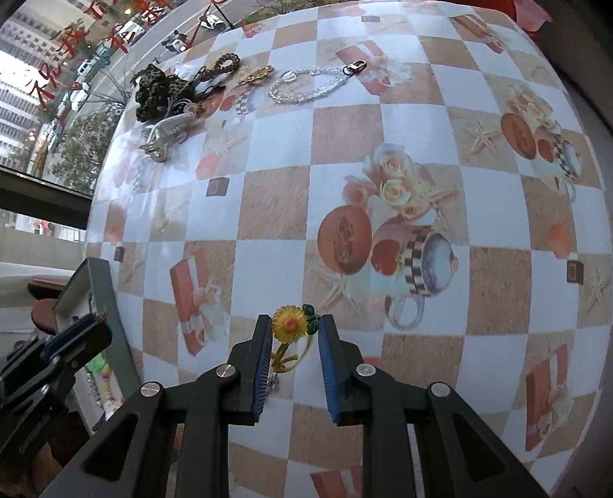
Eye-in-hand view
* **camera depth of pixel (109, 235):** 28.3 cm
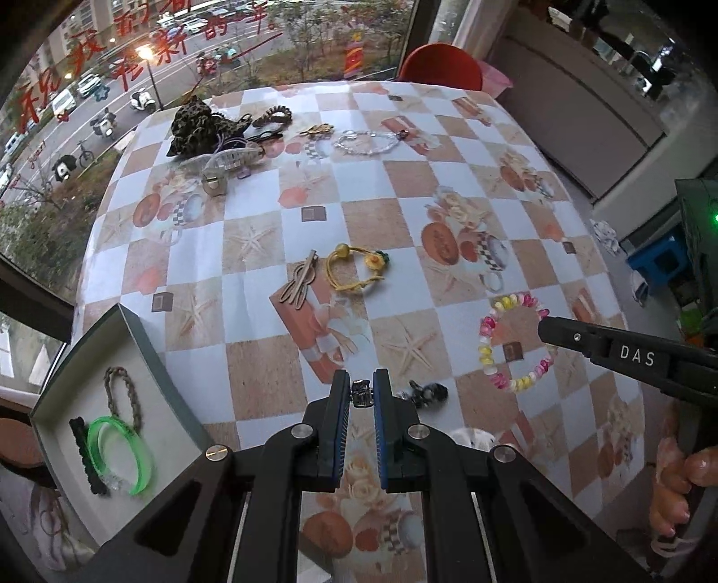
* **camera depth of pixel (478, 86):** 73.3 cm
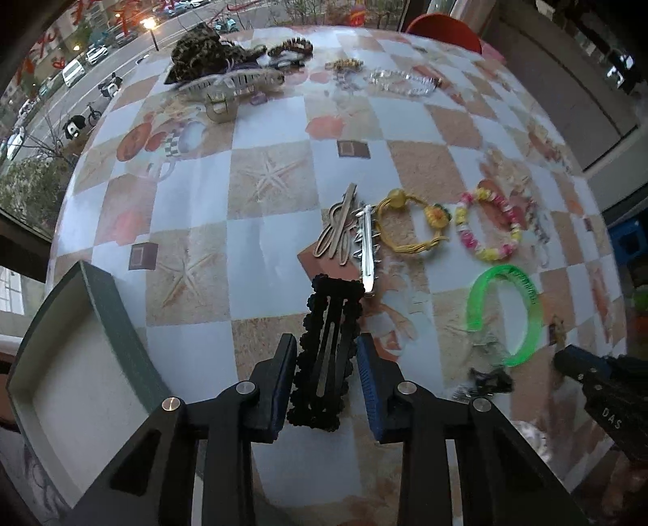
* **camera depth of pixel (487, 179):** 18.9 cm
